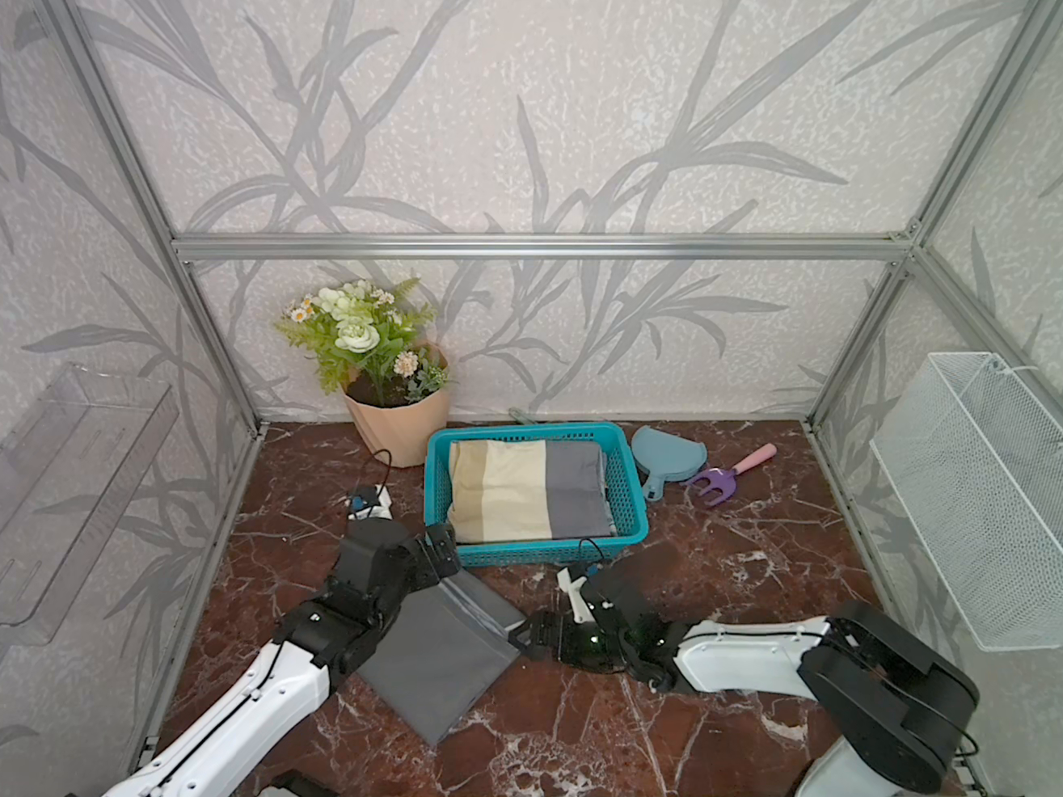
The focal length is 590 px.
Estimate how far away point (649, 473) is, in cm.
112.6
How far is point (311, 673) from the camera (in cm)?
52.9
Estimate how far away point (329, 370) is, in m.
0.993
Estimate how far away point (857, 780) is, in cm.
54.4
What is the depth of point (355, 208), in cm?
93.5
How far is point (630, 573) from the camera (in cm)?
100.6
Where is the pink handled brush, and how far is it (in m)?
(766, 451), 1.167 m
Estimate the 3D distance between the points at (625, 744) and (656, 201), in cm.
81.6
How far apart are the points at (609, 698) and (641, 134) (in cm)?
82.2
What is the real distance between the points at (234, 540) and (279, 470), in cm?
16.4
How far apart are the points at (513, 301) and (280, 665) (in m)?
0.755
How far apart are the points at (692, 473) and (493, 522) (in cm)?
41.8
